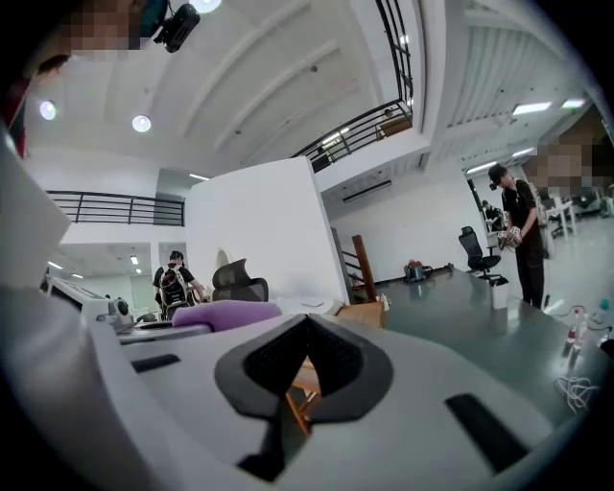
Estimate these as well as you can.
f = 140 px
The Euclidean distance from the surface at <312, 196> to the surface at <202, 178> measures 5.2 meters.
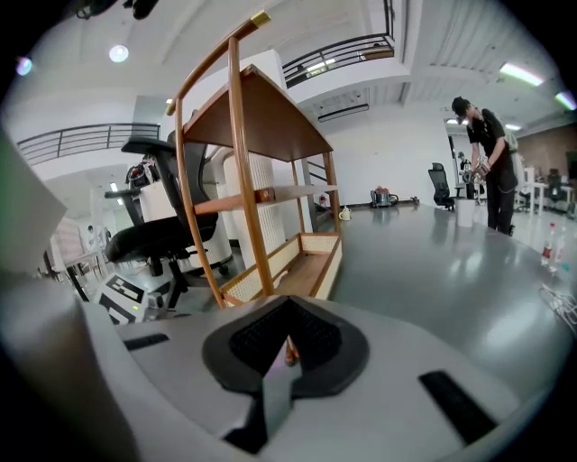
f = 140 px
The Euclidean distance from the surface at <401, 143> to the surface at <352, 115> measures 1.3 meters.
